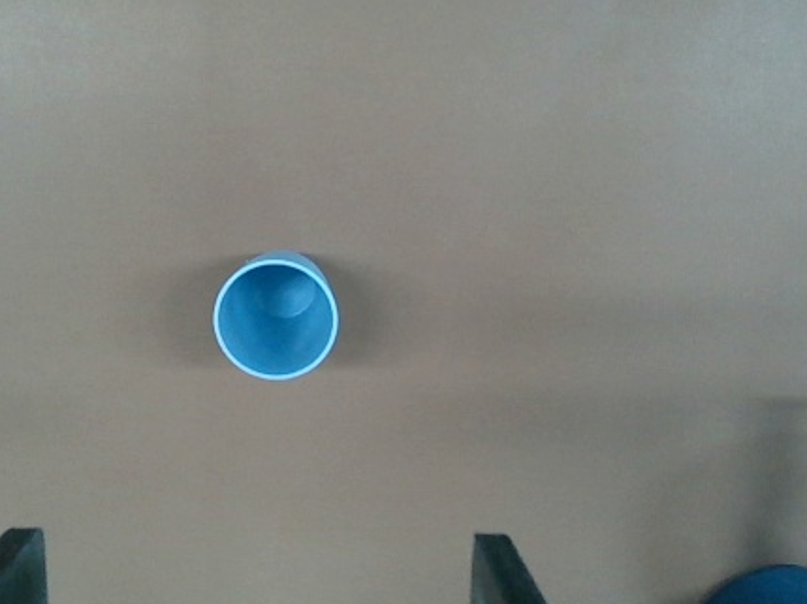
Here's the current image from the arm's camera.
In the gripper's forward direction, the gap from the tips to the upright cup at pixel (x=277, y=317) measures 15.9 inches.
